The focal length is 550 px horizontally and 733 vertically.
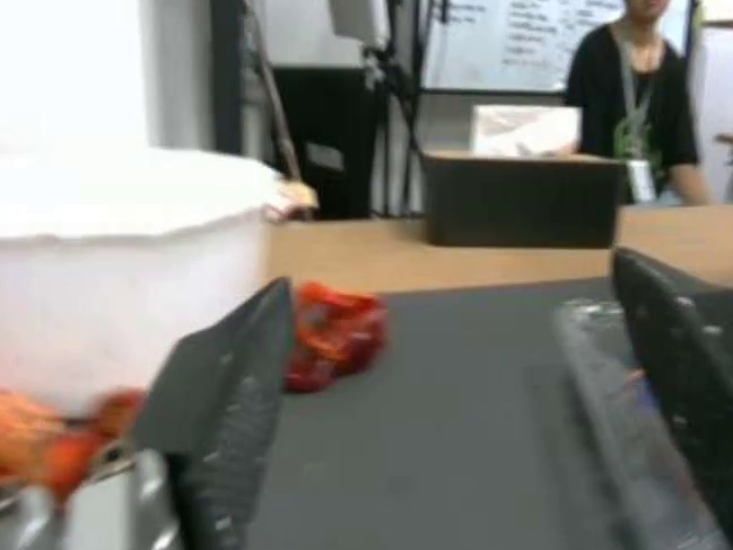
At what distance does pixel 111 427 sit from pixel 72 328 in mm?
43

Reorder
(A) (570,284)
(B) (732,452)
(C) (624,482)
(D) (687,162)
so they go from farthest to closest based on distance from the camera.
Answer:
(D) (687,162)
(A) (570,284)
(C) (624,482)
(B) (732,452)

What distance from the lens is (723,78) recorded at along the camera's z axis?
270.8 cm

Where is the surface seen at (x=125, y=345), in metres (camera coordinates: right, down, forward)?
(-0.126, 0.028, 0.300)

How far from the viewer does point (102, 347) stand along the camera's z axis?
0.971 ft

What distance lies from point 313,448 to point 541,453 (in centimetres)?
12.3

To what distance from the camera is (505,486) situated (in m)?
0.27

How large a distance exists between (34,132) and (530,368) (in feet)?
1.71

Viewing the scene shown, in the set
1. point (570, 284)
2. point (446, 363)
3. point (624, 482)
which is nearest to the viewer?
point (624, 482)

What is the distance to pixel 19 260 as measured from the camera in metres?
0.27

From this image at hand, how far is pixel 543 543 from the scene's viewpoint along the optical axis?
0.788 ft

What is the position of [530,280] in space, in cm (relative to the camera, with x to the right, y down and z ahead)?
(15.9, 0.4, 52.3)

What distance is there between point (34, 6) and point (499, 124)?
495 mm

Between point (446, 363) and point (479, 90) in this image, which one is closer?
point (446, 363)

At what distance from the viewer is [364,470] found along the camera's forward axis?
0.934ft

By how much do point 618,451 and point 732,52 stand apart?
3.13 metres

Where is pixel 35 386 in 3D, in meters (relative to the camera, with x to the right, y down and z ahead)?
(-0.170, 0.043, 0.297)

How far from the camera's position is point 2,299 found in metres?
0.28

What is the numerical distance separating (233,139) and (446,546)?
65.5 cm

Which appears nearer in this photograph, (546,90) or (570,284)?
(570,284)

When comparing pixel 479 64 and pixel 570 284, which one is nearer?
pixel 570 284

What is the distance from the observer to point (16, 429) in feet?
0.87

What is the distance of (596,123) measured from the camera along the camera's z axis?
1895 millimetres
